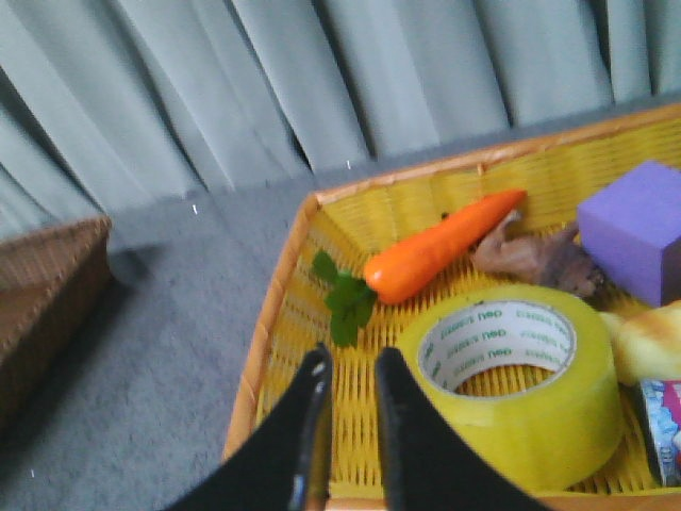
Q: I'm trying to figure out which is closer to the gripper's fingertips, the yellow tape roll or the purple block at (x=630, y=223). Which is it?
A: yellow tape roll
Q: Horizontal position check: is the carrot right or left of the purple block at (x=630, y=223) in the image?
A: left
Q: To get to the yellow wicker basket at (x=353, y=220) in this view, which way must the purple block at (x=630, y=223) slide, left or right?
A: left
